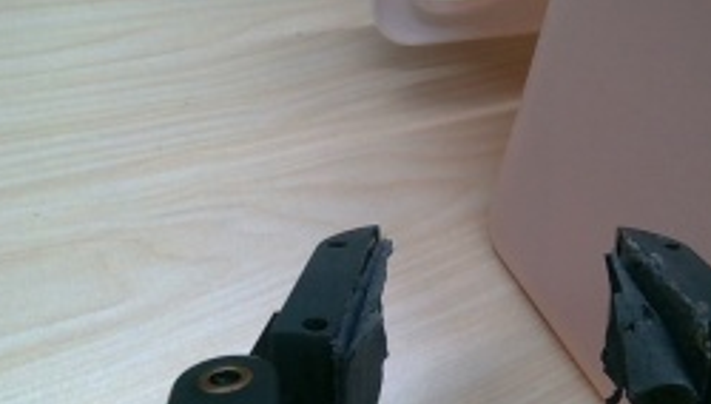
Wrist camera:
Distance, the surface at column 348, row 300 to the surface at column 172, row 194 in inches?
Taking depth into account, the surface at column 348, row 300 and the surface at column 172, row 194 are 6.1 inches apart.
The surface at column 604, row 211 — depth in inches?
Seen from the camera, the surface at column 604, row 211 lies at a depth of 6.0 inches.
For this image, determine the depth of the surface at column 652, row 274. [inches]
By my estimate, the surface at column 652, row 274 is 3.3 inches from the camera.
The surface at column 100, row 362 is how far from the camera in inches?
The surface at column 100, row 362 has a depth from the camera of 6.9 inches.
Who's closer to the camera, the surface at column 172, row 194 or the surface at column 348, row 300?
Of the surface at column 172, row 194 and the surface at column 348, row 300, the lower depth value goes to the surface at column 348, row 300.
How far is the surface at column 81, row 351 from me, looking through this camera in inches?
In camera coordinates, the surface at column 81, row 351 has a depth of 7.0 inches.
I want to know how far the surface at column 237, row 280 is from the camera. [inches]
The photo places the surface at column 237, row 280 at a depth of 7.8 inches.
